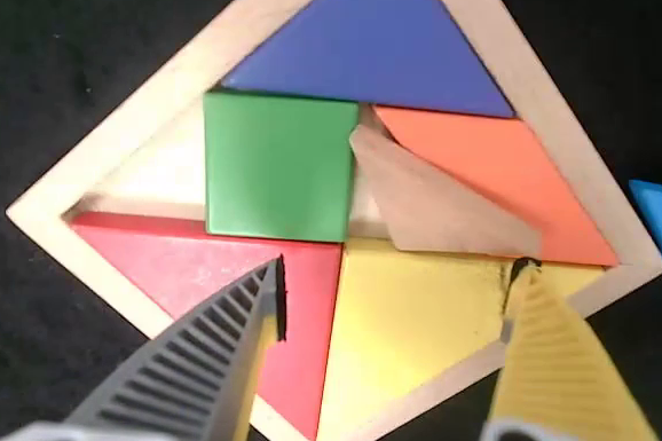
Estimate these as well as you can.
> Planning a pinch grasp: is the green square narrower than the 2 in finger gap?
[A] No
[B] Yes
[B]
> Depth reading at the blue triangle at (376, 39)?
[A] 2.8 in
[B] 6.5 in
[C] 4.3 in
[C]
